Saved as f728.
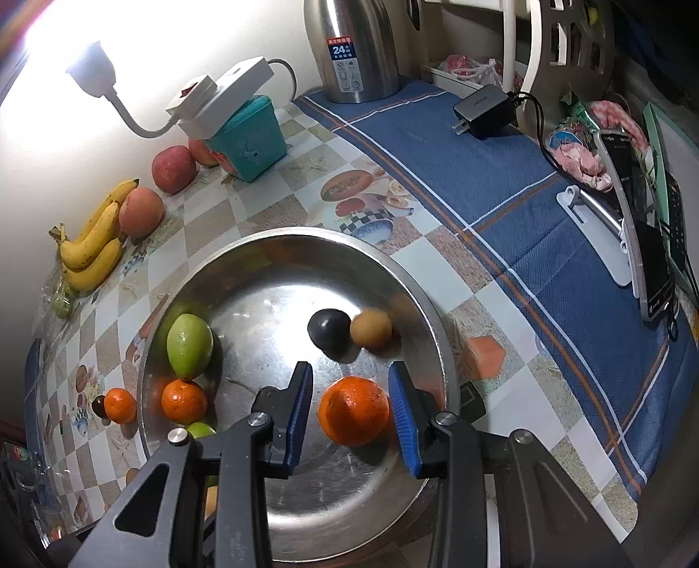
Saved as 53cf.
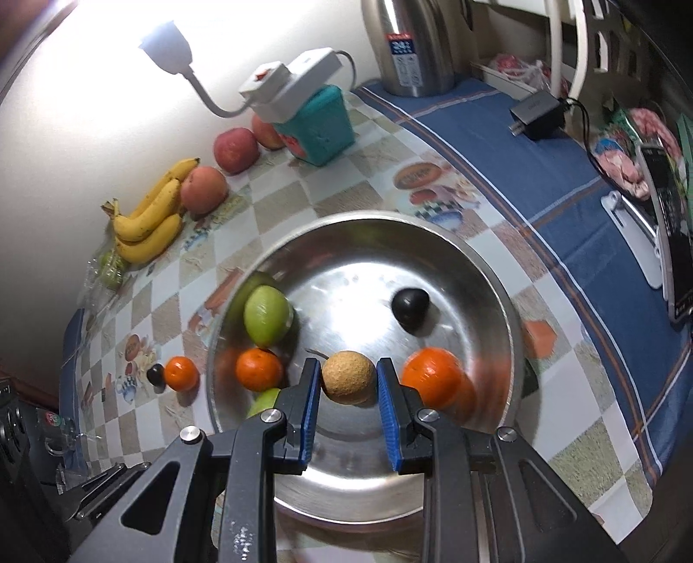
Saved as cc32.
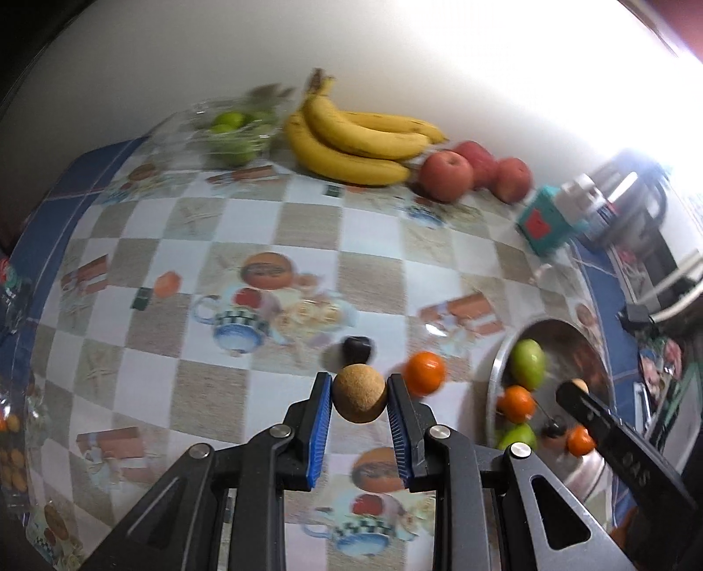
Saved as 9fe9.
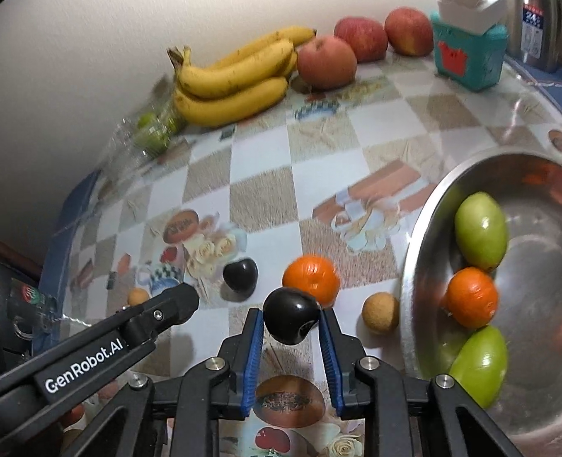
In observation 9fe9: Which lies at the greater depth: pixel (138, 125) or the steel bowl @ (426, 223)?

Pixel (138, 125)

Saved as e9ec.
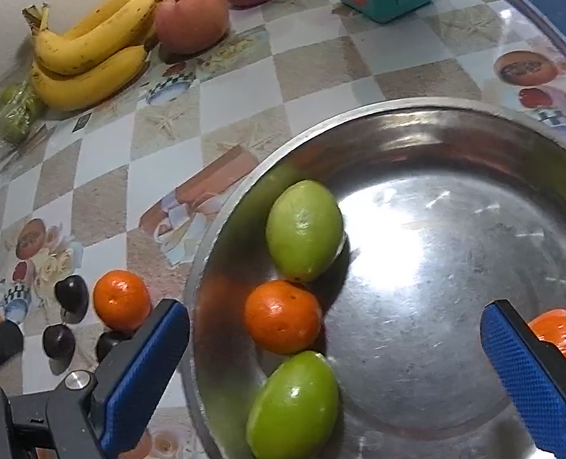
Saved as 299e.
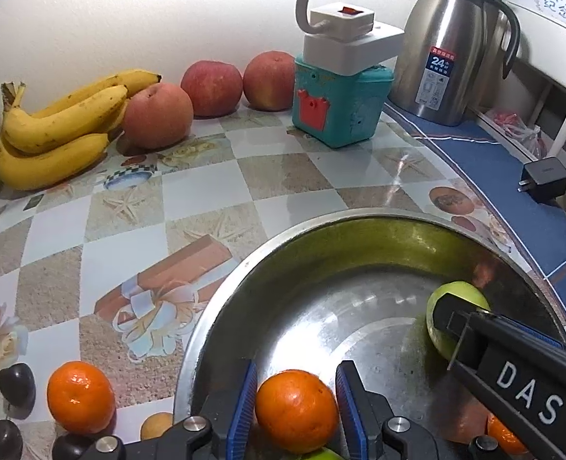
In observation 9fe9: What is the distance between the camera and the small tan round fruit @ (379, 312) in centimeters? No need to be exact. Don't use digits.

Thirteen centimetres

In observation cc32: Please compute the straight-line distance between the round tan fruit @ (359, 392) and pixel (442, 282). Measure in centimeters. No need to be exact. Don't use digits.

Twenty centimetres

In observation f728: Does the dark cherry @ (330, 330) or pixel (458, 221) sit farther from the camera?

Pixel (458, 221)

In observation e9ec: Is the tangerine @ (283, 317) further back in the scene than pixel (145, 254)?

No

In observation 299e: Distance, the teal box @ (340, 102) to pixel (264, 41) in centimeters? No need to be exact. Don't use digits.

Twenty centimetres

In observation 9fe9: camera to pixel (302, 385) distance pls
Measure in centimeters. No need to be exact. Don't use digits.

Fifteen centimetres

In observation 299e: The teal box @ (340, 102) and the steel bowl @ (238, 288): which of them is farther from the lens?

The teal box

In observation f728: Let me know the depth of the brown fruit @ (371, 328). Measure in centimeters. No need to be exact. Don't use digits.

Sixteen centimetres

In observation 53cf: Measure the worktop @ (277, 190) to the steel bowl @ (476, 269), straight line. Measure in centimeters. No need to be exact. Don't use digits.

Twenty-six centimetres

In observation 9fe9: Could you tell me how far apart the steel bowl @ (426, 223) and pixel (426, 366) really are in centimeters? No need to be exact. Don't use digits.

Eight centimetres

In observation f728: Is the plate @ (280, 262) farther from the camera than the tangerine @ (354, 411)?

Yes

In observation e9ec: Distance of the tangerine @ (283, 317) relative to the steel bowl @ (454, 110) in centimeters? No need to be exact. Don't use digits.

Fourteen centimetres

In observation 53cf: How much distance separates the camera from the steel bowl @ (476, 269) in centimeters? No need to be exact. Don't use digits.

Sixteen centimetres

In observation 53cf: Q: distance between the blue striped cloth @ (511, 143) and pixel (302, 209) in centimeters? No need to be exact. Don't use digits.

Twenty-seven centimetres

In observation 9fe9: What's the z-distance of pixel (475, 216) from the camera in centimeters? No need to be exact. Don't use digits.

Twelve centimetres

